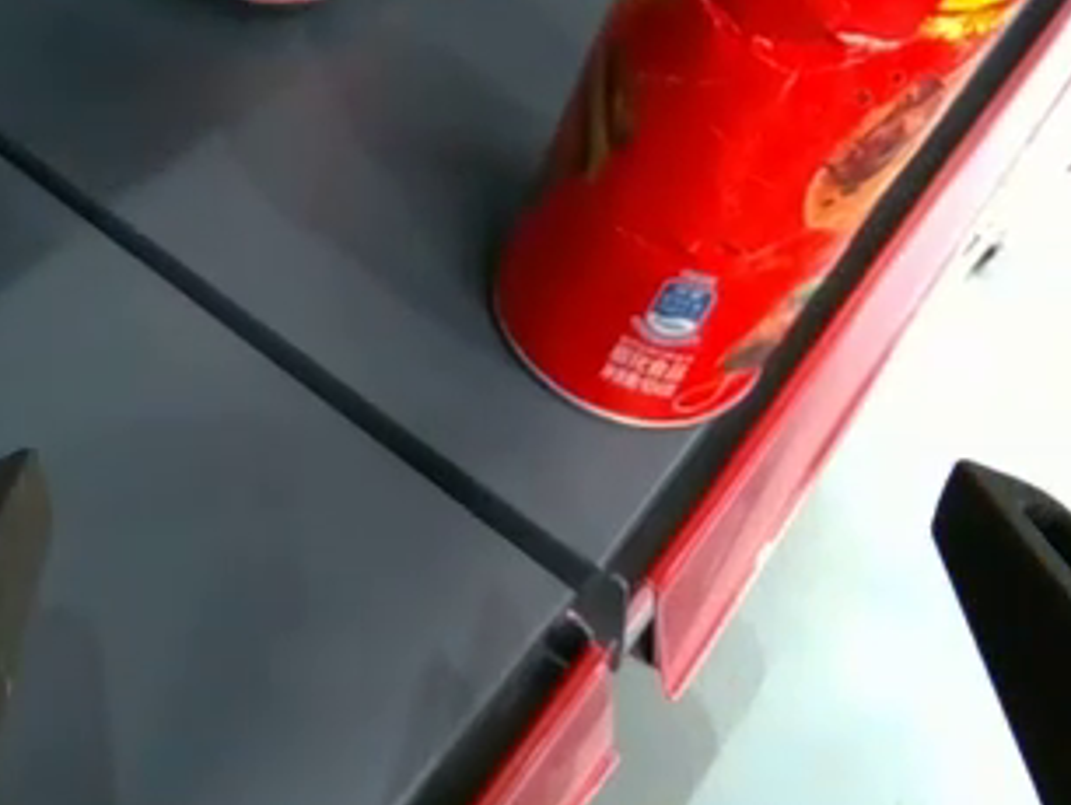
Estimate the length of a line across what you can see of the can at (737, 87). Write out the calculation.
True span ≈ 6.0 cm
Edge pixels: (617, 3), (884, 189)
Span in pixels = sqrt((884 - 617)^2 + (189 - 3)^2) = 325 px
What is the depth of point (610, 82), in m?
0.217
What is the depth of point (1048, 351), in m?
1.544
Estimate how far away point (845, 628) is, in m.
1.325
